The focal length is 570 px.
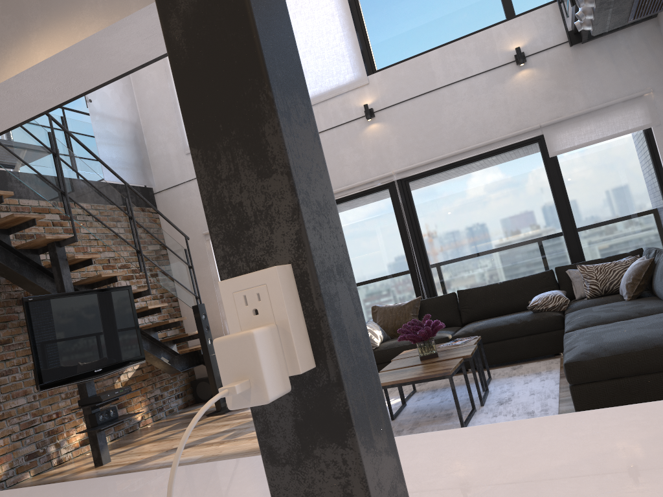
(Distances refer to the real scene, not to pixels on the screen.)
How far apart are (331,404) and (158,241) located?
232 inches

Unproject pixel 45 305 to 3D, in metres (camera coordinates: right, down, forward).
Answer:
(-2.32, 0.39, 4.65)

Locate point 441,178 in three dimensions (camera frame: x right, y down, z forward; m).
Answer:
(1.23, -0.88, 6.42)

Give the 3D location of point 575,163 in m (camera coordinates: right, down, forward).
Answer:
(2.50, -0.97, 5.90)

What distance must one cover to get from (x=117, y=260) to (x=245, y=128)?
22.3 ft

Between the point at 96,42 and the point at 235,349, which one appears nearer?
the point at 235,349

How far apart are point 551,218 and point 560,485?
580 centimetres

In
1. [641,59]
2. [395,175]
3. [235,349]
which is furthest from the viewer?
[395,175]

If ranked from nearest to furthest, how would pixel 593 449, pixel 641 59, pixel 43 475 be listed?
pixel 593 449
pixel 43 475
pixel 641 59

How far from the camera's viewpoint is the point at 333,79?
22.2 feet

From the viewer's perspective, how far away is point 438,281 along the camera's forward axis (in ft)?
21.2

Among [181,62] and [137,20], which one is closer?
[181,62]

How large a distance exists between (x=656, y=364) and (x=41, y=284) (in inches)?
193

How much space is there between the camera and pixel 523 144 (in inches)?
239

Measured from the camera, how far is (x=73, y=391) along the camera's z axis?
584 cm

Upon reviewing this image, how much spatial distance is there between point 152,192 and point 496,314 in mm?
4810

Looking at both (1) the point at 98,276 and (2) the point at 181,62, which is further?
(1) the point at 98,276

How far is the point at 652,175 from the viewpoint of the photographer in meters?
5.64

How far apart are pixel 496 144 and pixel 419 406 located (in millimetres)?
3157

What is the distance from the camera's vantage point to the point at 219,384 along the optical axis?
627cm

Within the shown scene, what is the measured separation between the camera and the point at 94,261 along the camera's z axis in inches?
257

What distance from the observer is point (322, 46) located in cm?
680

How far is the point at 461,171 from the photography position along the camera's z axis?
633 centimetres
